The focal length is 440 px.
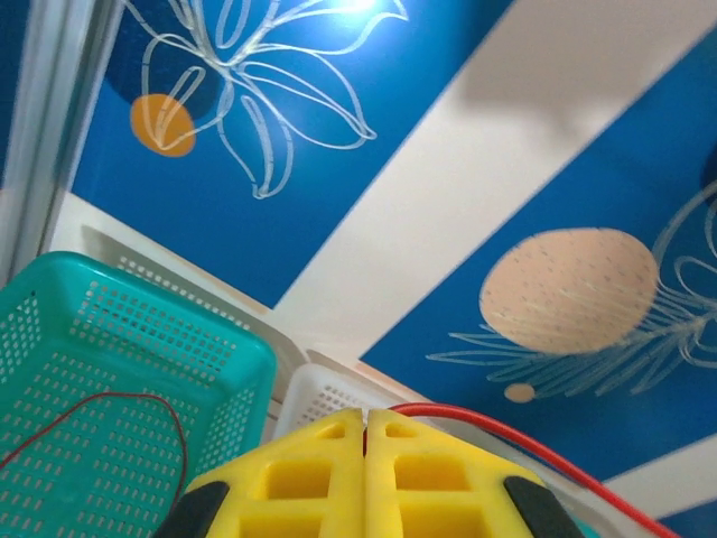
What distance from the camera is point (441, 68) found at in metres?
0.35

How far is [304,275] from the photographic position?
488mm

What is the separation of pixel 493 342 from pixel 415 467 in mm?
462

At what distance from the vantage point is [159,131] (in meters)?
0.41

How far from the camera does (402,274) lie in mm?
470

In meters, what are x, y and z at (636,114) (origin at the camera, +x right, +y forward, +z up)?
(0.223, 0.350, 0.123)

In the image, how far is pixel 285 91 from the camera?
0.38 m

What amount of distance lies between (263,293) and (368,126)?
0.759ft

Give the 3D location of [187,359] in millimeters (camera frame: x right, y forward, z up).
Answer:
(-200, 511, -106)

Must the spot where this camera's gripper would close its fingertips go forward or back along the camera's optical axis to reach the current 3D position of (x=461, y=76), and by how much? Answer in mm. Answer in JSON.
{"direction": "forward", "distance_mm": 258}

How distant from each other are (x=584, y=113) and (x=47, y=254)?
50.6cm

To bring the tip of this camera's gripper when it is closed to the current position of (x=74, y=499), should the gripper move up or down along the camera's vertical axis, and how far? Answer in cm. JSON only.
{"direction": "down", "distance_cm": 17.6}

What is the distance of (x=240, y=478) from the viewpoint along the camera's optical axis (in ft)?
0.21

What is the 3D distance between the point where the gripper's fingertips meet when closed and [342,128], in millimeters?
334

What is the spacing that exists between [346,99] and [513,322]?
29.5cm

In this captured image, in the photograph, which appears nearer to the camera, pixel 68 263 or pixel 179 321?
pixel 68 263

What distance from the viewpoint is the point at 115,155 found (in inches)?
16.98

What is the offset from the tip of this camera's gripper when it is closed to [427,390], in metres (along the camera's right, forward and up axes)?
(0.087, 0.477, -0.123)

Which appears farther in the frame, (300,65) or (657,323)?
(657,323)

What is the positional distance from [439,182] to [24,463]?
1.492 feet

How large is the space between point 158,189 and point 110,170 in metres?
0.05

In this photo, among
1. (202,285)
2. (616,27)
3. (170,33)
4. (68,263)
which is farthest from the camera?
(202,285)

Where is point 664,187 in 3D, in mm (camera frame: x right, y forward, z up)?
(267, 381, 70)

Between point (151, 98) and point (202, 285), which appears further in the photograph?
point (202, 285)

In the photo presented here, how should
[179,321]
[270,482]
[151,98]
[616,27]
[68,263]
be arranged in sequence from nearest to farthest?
[270,482] < [616,27] < [151,98] < [68,263] < [179,321]

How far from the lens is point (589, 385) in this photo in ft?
1.73

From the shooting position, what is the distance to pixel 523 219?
0.41m
